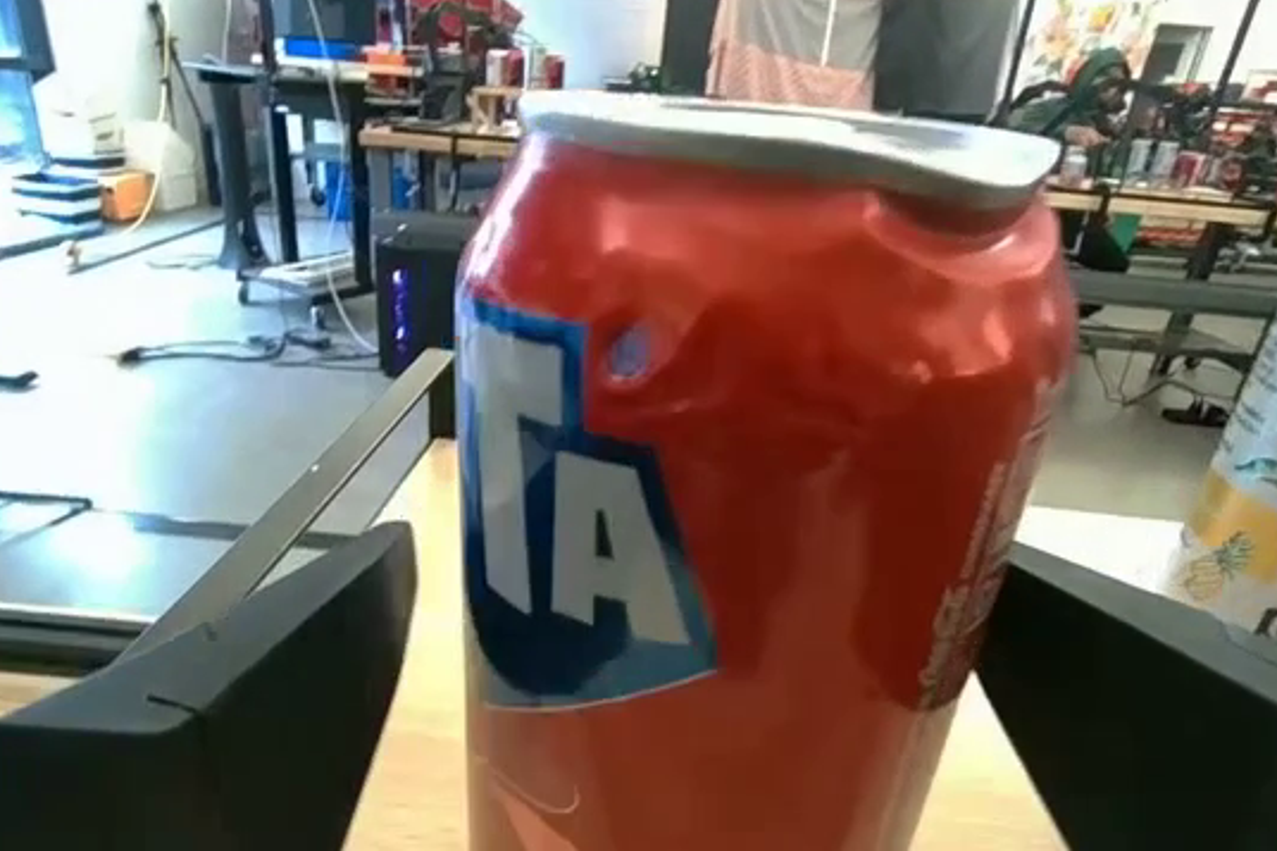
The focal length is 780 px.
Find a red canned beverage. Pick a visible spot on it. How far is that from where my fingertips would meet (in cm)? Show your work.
Where the fingertips would meet: at (702, 553), depth ~ 10.9 cm
Red canned beverage: at (768, 301), depth ~ 6.5 cm
Ahead = object depth - fingertip depth = 6.5 - 10.9 = -4.4 cm
Right of the fingertips ~ 0.1 cm
Down from the fingertips ~ -2.9 cm
Straight-line distance = sqrt(ahead**2 + right**2 + down**2) = sqrt((-4.4)**2 + 0.1**2 + (-2.9)**2) = 5.3 cm
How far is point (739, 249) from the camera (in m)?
0.066
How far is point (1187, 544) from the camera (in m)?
0.196
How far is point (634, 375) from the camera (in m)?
0.069
